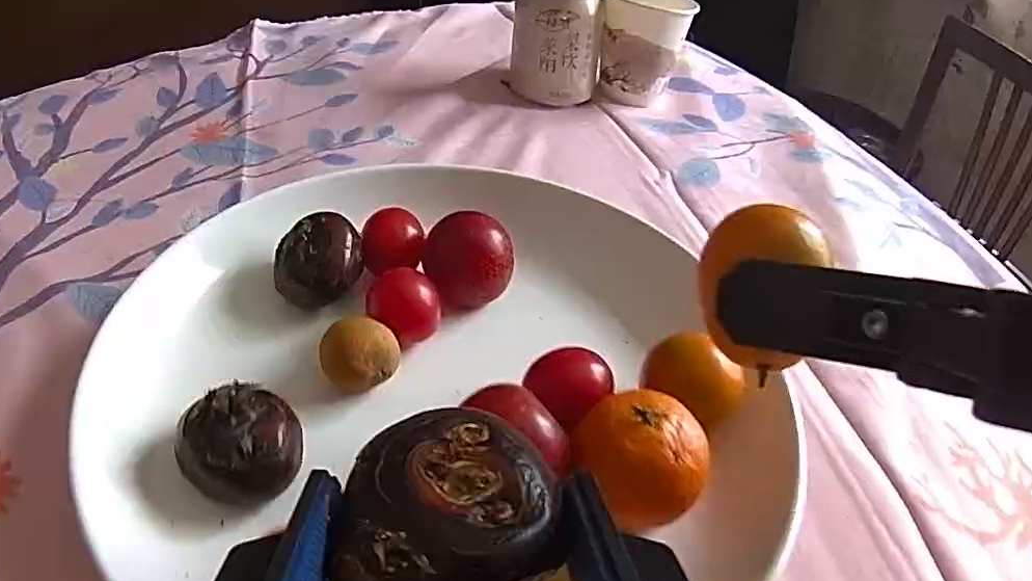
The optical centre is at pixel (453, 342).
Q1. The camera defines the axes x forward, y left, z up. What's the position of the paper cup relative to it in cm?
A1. (39.8, -13.8, 21.9)

